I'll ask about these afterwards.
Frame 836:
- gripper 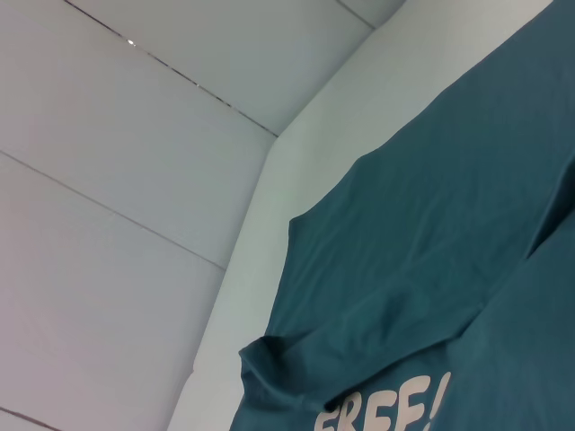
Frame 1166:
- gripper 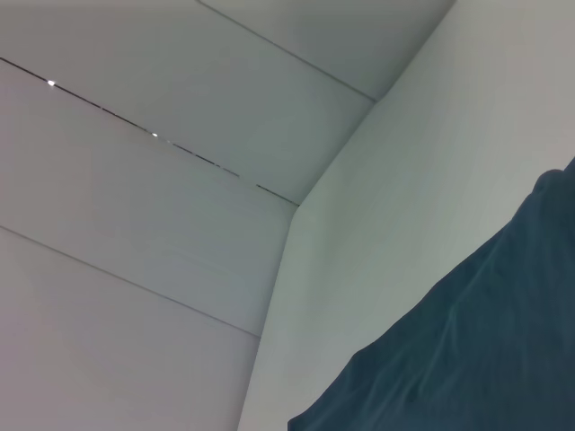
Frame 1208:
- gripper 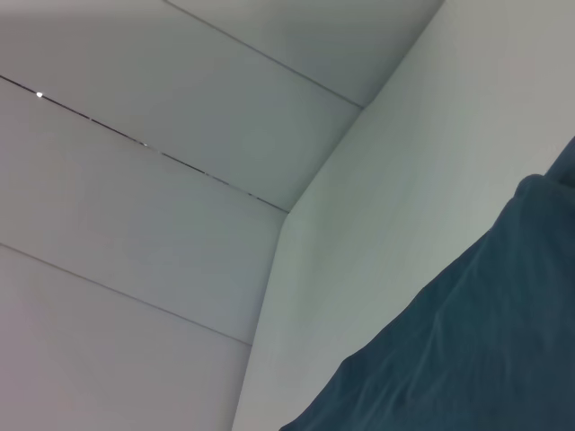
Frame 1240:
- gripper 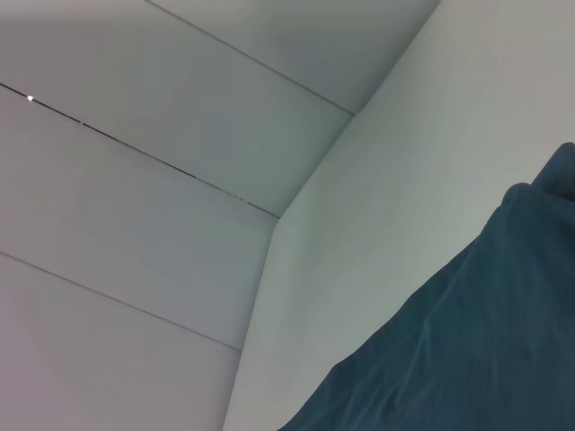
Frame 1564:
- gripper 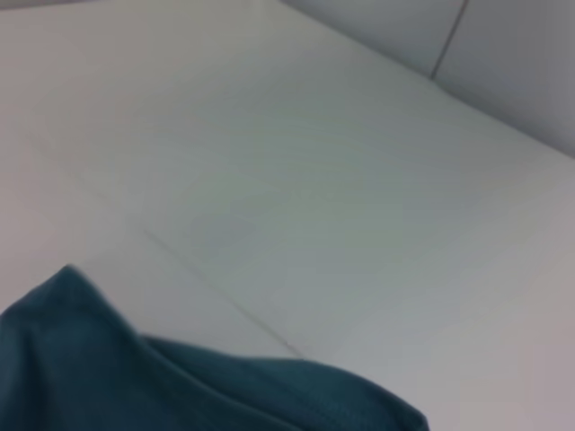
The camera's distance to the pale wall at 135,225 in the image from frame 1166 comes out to 117.0 centimeters.
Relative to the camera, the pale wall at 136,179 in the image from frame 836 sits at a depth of 108.5 centimeters.
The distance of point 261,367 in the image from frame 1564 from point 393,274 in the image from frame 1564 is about 16.5 centimeters.
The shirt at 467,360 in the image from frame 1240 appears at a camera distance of 42.9 centimeters.
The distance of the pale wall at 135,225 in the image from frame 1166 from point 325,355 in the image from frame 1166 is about 59.5 centimeters.
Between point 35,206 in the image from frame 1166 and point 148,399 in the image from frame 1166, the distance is 44.9 centimeters.
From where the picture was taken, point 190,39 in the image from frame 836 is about 114.2 centimeters away.
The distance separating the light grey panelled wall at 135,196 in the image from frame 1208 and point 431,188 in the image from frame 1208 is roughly 77.6 centimeters.
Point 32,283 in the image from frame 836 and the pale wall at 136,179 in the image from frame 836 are 28.0 centimeters apart.
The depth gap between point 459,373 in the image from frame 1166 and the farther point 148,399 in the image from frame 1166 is 54.0 centimeters.
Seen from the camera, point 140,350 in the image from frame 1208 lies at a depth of 104.8 centimeters.
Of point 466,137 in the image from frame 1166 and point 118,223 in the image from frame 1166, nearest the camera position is point 466,137 in the image from frame 1166.
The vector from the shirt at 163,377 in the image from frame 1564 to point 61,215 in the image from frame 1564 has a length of 16.8 centimeters.
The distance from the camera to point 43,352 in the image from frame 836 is 87.8 centimeters.
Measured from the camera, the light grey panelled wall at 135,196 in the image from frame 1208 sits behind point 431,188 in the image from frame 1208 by 57.8 centimeters.
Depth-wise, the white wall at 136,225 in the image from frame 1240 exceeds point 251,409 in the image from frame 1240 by 30.1 centimeters.
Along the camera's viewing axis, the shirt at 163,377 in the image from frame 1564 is 33.3 centimeters out.
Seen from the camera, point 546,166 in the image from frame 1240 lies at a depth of 44.7 centimeters.
